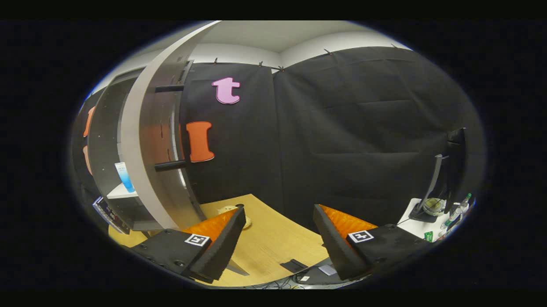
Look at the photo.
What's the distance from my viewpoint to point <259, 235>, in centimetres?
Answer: 51.1 centimetres
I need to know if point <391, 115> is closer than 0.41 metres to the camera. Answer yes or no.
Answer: no
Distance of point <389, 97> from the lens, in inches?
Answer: 20.2 inches
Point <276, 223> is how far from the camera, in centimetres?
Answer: 60.4 centimetres
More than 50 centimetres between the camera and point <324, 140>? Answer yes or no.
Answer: yes
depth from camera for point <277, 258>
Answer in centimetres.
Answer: 35.9 centimetres
